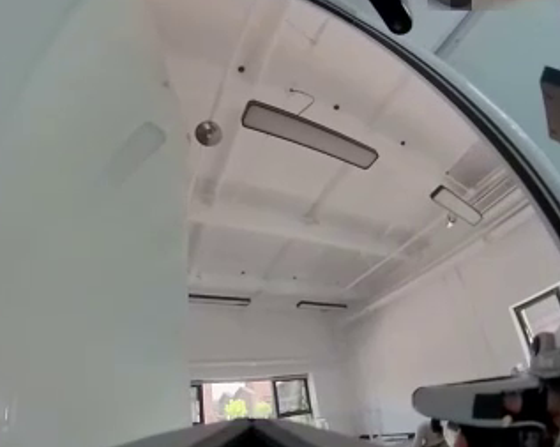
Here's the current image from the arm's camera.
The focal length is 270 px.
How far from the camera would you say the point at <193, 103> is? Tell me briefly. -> 7.9 ft.
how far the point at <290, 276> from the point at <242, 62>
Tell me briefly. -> Best guess: 11.8 ft.
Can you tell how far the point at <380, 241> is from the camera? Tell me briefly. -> Somewhere near 14.5 ft.
